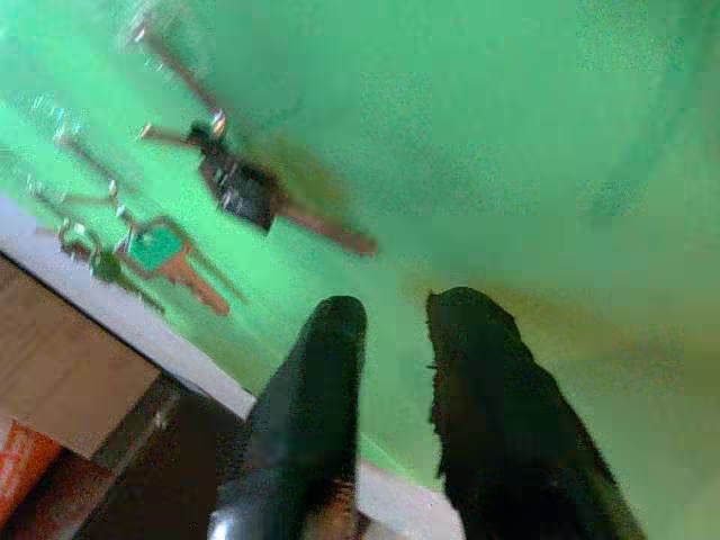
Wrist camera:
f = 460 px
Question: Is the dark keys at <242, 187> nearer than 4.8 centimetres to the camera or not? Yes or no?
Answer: No

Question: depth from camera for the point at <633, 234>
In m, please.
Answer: About 0.067 metres

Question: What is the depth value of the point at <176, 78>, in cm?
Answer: About 9.7 centimetres

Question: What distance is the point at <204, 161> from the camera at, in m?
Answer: About 0.105 metres

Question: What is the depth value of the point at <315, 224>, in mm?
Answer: About 107 millimetres

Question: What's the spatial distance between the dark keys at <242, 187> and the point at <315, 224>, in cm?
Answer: About 1.9 centimetres

